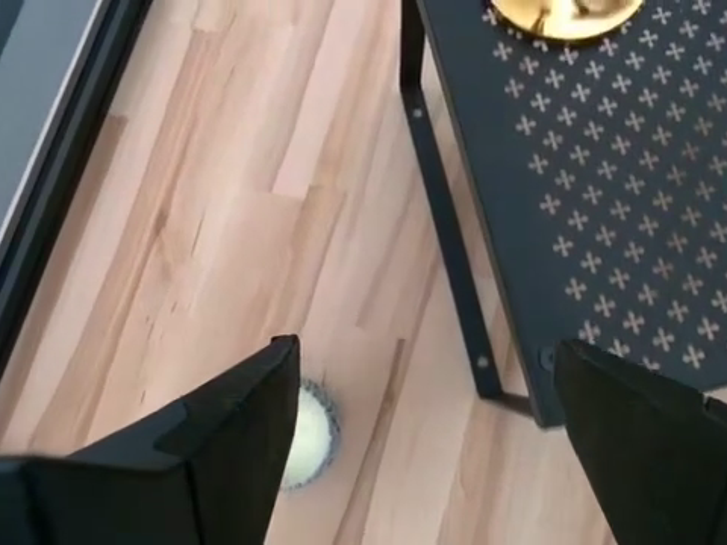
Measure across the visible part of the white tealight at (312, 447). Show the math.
True span ≈ 5.0 cm
Edge pixels: (306, 484), (323, 390)
Apparent span = sqrt((323 - 306)^2 + (484 - 390)^2) = 96 px
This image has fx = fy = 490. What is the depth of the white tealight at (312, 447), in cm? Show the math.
Distance = focal length * true span / apparent span = 490 * 5.0 / 96 = 25.5 cm
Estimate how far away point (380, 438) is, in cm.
29.8
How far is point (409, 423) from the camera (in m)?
0.299
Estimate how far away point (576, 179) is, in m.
0.178
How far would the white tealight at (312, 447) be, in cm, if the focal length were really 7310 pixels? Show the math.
Distance = focal length * true span / apparent span = 7310 * 5.0 / 96 = 380.7 cm
